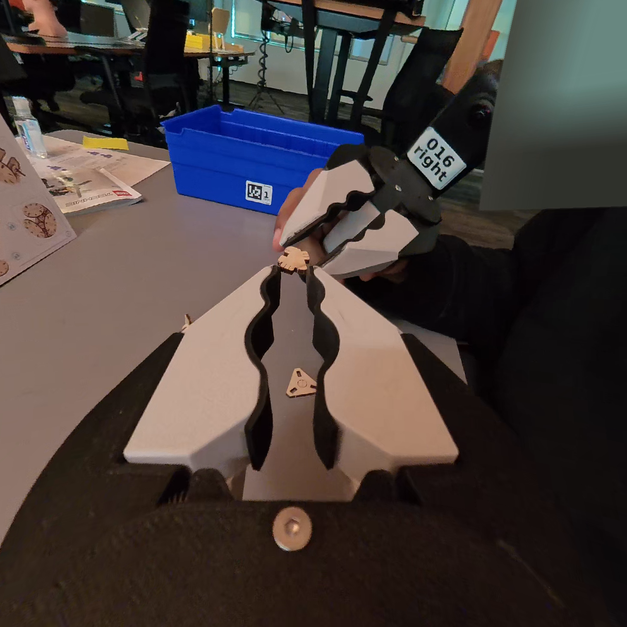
1. how far away is point (x=311, y=441) from the camera in this shot
240 millimetres
2. Depth estimate for point (x=70, y=102), please.
3159 millimetres
3. How much extra distance from the camera does point (x=406, y=100) have compared with point (x=100, y=447)?
1791 millimetres
4. Between point (x=66, y=0) and point (x=409, y=472), what's closest to the camera?
Point (x=409, y=472)
5. Find the depth of point (x=390, y=387).
80 millimetres
6. I'm wondering how far point (x=66, y=0) is from point (x=311, y=441).
5879 millimetres
